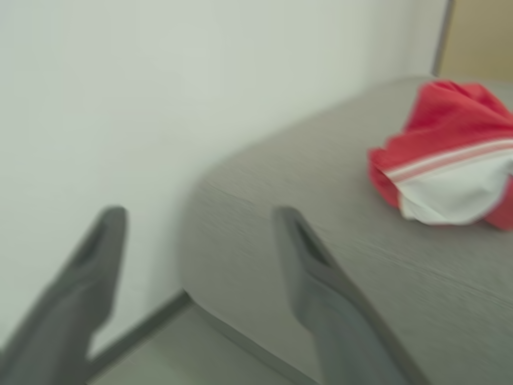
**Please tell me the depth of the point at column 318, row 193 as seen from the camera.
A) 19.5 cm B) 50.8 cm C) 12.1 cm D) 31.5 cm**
B

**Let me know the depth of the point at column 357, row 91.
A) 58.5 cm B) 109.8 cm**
B

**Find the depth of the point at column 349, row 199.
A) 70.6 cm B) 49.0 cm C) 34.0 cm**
B

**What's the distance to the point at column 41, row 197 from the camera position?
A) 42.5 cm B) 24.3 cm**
A

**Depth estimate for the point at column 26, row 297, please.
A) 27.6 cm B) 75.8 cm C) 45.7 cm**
C

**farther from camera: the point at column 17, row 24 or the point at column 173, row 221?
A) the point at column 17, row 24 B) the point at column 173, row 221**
B

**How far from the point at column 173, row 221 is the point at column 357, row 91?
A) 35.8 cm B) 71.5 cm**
B

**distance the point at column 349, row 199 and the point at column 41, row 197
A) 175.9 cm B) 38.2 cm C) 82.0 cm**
B

